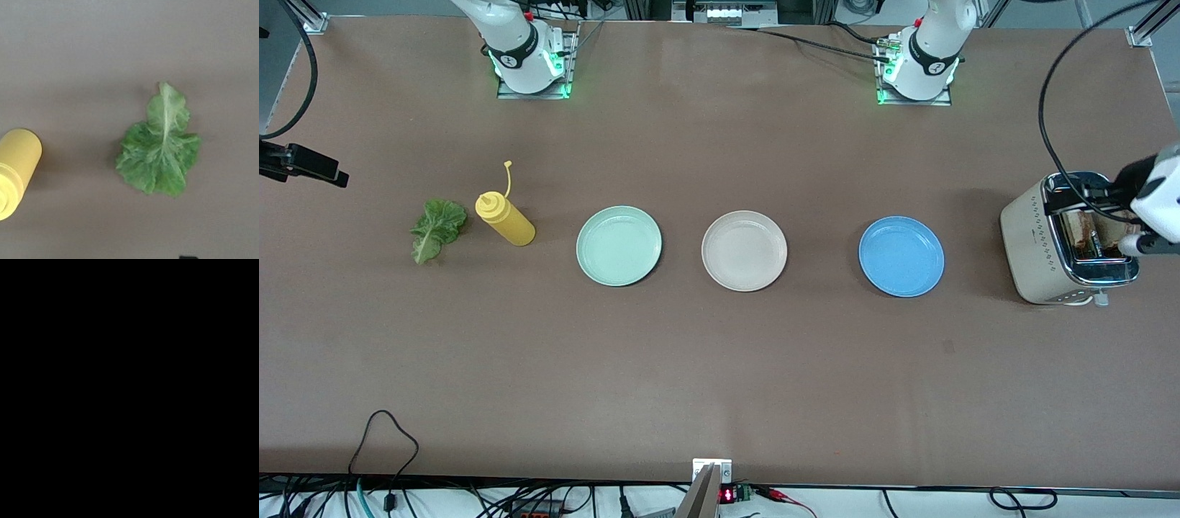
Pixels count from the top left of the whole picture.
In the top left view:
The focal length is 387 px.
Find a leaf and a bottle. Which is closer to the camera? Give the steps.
Leaf: pixel (159, 148), depth ≈ 55.4 cm
Bottle: pixel (5, 175), depth ≈ 41.5 cm
Comparison: 41.5 < 55.4
Closer: bottle
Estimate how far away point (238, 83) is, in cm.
54.5
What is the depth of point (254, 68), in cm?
53.9
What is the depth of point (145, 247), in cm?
61.9
